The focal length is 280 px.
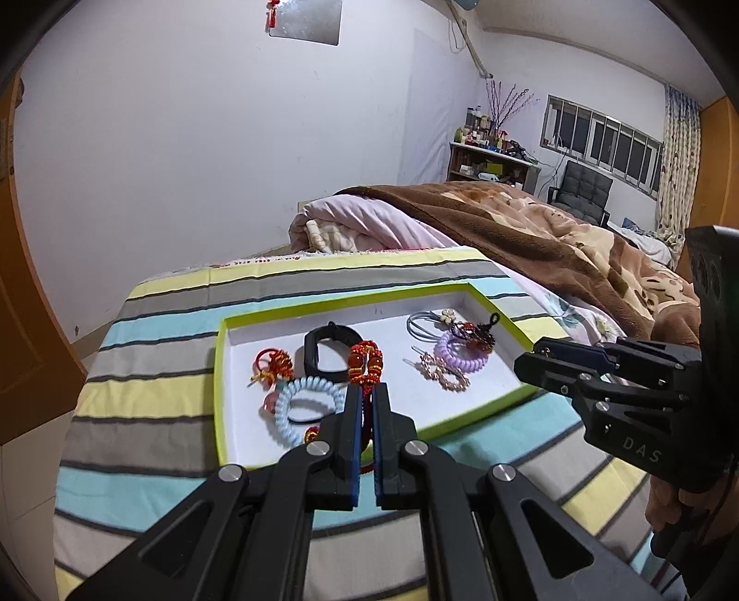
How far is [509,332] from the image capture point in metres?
0.271

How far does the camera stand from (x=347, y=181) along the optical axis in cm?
147.9

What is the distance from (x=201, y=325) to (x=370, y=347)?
22.7cm

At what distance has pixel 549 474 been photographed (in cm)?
16.7

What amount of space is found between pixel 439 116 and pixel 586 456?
229.7 centimetres

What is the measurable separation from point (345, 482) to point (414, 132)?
82.31 inches

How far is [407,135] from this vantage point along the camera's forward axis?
5.272 ft

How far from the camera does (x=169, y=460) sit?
6.04 inches

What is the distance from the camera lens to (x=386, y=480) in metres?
0.063

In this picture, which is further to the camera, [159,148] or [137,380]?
[159,148]

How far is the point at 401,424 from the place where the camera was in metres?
0.087

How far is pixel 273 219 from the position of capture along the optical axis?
1271 millimetres

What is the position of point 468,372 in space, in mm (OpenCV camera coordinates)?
(97, 52, 251)

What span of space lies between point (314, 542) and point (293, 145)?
55.22 inches

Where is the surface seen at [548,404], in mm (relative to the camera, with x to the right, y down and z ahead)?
(177, 83, 223)

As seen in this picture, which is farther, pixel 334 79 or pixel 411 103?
pixel 411 103

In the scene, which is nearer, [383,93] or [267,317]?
[267,317]

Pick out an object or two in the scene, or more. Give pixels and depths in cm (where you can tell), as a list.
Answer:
- black band (325, 354)
- lilac spiral hair tie (462, 354)
- small red-and-gold knot charm (272, 365): 22.8 cm
- pale blue spiral hair tie (306, 409)
- striped bedspread (152, 416): 17.8 cm
- brown fleece blanket (531, 241): 61.7 cm
